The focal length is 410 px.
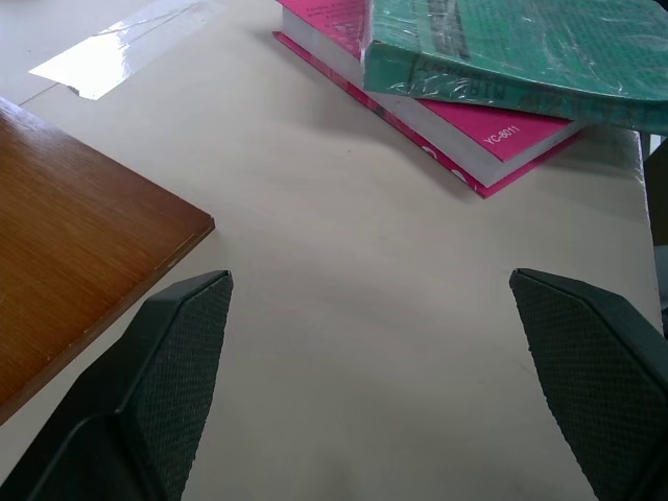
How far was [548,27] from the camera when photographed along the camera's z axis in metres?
0.274

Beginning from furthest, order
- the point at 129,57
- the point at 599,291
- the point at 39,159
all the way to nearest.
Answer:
the point at 129,57, the point at 39,159, the point at 599,291

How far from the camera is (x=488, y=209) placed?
0.761ft

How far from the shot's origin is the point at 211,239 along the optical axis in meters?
0.198

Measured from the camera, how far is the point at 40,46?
0.924 ft

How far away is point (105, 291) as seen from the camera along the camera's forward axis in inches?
6.66

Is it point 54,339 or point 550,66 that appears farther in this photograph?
point 550,66

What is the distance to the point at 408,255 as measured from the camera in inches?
8.03

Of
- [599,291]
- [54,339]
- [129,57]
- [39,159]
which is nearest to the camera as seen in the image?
[599,291]

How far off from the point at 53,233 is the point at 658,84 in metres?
0.336

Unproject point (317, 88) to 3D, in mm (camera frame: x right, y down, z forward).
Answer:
(-11, -115, 287)

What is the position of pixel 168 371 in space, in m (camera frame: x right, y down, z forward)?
(-0.027, 0.019, 0.066)

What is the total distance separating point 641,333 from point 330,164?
194mm

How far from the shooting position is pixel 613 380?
0.215 feet

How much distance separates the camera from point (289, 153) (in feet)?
0.793

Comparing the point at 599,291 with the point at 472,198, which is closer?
the point at 599,291

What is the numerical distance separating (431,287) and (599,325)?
12.3 centimetres

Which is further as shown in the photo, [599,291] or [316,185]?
[316,185]

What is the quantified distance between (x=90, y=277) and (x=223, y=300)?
4.19 inches

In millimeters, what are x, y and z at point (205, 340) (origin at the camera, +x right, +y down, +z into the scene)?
(-26, 18, 84)

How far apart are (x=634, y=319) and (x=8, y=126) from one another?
288 mm

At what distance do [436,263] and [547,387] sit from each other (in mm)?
119

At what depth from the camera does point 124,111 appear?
0.250 m
